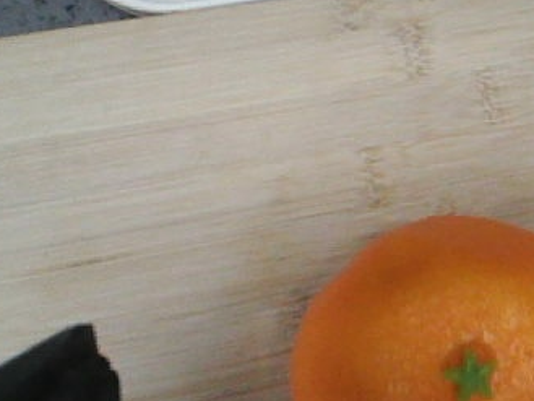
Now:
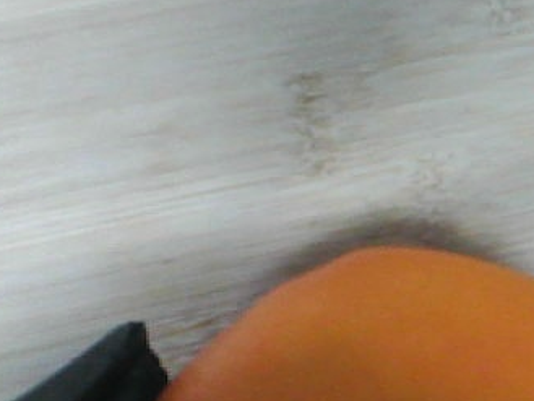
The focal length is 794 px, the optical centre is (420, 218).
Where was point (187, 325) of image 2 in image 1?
[294, 299]
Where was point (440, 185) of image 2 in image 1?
[455, 214]
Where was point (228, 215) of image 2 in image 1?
[320, 230]
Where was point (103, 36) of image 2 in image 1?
[247, 124]
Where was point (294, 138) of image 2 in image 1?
[362, 185]
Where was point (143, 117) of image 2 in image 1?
[270, 171]
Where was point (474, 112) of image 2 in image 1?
[476, 170]
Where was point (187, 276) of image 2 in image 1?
[294, 268]
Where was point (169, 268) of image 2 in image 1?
[283, 263]
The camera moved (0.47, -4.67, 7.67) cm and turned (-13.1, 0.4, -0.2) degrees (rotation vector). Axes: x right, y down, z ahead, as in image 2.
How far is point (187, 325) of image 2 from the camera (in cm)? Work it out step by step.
Match in image 1: (294, 299)
Lens distortion: small
Without the rotation = (294, 299) rotated by (13.1, -0.4, 0.2) degrees = (288, 116)
Parallax in y = 116 − 325 = -209 px
Pixels from centre = 116 − 218 = -102 px
Depth = (focal length × move down − pixels from centre × move ahead) ÷ parallax = (794 × (-4.67) − (-102) × 7.67) ÷ (-209) = (-3707.98 − (-782.34)) ÷ (-209) = -2925.64 ÷ (-209) = 14.0 cm
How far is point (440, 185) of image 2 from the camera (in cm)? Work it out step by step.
Match in image 1: (455, 214)
Lens distortion: small
Without the rotation = (455, 214) rotated by (13.1, -0.4, 0.2) degrees = (451, 29)
Parallax in y = 29 − 185 = -156 px
Pixels from centre = 29 − 218 = -189 px
Depth = (focal length × move down − pixels from centre × move ahead) ÷ parallax = (794 × (-4.67) − (-189) × 7.67) ÷ (-156) = (-3707.98 − (-1449.63)) ÷ (-156) = -2258.35 ÷ (-156) = 14.5 cm
